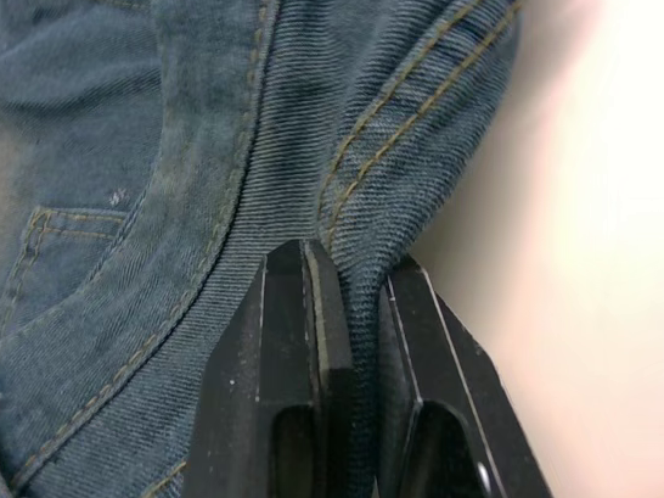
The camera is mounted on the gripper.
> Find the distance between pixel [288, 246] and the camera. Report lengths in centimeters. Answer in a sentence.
The estimated depth of pixel [288, 246] from the camera is 8.1 cm.
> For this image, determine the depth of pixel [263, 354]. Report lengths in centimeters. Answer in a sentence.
The estimated depth of pixel [263, 354] from the camera is 6.2 cm.
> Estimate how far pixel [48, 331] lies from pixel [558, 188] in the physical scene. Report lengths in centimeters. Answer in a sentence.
Pixel [558, 188] and pixel [48, 331] are 13.1 cm apart.
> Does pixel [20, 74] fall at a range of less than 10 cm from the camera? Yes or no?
No.
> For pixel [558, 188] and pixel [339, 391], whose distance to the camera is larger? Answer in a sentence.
Comparing how far pixel [558, 188] and pixel [339, 391] are from the camera, the farther is pixel [558, 188].
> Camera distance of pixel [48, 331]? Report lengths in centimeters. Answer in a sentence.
The range from the camera to pixel [48, 331] is 12.3 cm.
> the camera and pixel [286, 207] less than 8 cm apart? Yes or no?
No.
